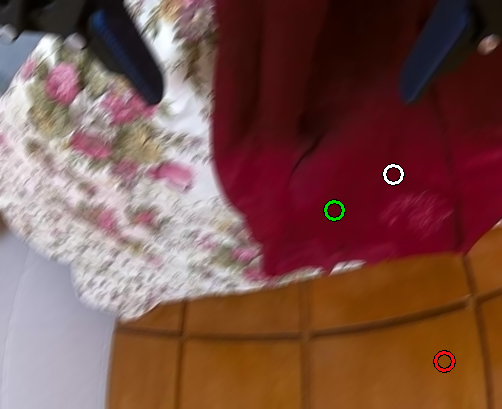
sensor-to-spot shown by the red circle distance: 407 mm
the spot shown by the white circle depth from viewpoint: 301 mm
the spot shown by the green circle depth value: 360 mm
